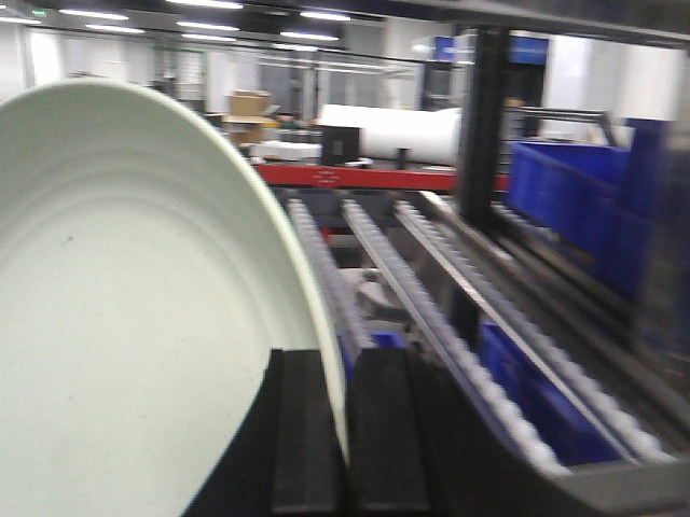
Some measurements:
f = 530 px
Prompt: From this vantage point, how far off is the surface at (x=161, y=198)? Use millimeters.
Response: 170

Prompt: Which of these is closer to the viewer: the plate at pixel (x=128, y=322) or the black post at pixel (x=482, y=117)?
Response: plate

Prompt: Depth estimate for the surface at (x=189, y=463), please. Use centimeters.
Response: 16.2

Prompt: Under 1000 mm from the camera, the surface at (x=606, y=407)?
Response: Yes

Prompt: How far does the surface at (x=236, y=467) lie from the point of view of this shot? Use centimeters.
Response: 7.7

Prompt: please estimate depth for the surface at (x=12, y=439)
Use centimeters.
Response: 18.1

